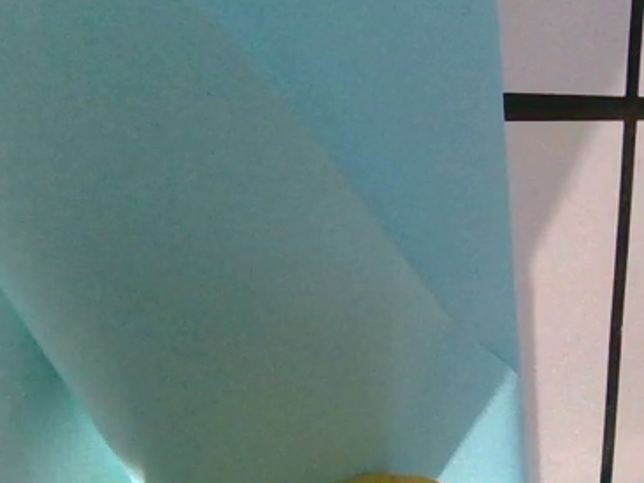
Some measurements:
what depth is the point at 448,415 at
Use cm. 9.8 cm
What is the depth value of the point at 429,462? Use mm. 97 mm
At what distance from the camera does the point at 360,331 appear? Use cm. 8.6 cm
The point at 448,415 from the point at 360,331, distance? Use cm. 2.3 cm
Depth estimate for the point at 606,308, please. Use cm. 11.9 cm
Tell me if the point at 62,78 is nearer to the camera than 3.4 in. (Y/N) Y
